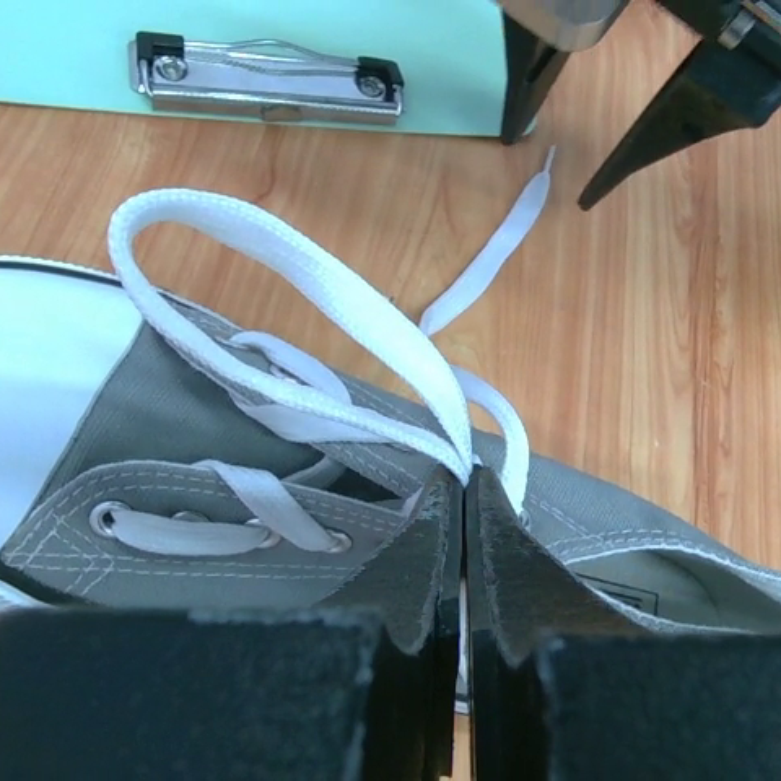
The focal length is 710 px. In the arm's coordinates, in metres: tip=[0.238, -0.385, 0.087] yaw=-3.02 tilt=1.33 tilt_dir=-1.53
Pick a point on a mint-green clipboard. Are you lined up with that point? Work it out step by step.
Mint-green clipboard: pixel (31, 52)
Spot straight below the gripper: (389, 553)
Gap right in the image ≈ -0.134 m
Gap up in the image ≈ 0.156 m
Image right, in the arm's axes = (cos(yaw), sin(yaw)) = (cos(-3.02), sin(-3.02)) = (-0.993, -0.121)
Image up, in the arm's axes = (-sin(yaw), cos(yaw)) = (0.121, -0.993)
Move = gap right × image right + gap up × image up = -0.134 × (-0.993, -0.121) + 0.156 × (0.121, -0.993) = (0.152, -0.139) m
New position = tip + move = (0.238, -0.385) + (0.152, -0.139) = (0.390, -0.524) m
Length of the move = √(0.152² + (-0.139)²) = 0.206 m
Lined up (within 0.02 m)? 0.206 ≥ 0.02, so no
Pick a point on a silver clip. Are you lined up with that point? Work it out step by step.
Silver clip: pixel (270, 80)
Spot straight below the gripper: (389, 553)
Gap right in the image ≈ -0.057 m
Gap up in the image ≈ 0.168 m
Image right, in the arm's axes = (cos(yaw), sin(yaw)) = (cos(-3.02), sin(-3.02)) = (-0.993, -0.121)
Image up, in the arm's axes = (-sin(yaw), cos(yaw)) = (0.121, -0.993)
Move = gap right × image right + gap up × image up = -0.057 × (-0.993, -0.121) + 0.168 × (0.121, -0.993) = (0.077, -0.160) m
New position = tip + move = (0.238, -0.385) + (0.077, -0.160) = (0.315, -0.545) m
Length of the move = √(0.077² + (-0.160)²) = 0.178 m
Lined up (within 0.02 m)? 0.178 ≥ 0.02, so no
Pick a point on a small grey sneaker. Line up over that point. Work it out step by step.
Small grey sneaker: pixel (113, 454)
Spot straight below the gripper: (389, 553)
Gap right in the image ≈ -0.074 m
Gap up in the image ≈ 0.007 m
Image right, in the arm's axes = (cos(yaw), sin(yaw)) = (cos(-3.02), sin(-3.02)) = (-0.993, -0.121)
Image up, in the arm's axes = (-sin(yaw), cos(yaw)) = (0.121, -0.993)
Move = gap right × image right + gap up × image up = -0.074 × (-0.993, -0.121) + 0.007 × (0.121, -0.993) = (0.074, 0.002) m
New position = tip + move = (0.238, -0.385) + (0.074, 0.002) = (0.312, -0.383) m
Length of the move = √(0.074² + 0.002²) = 0.074 m
Lined up already (within 0.02 m)? 0.074 ≥ 0.02, so no
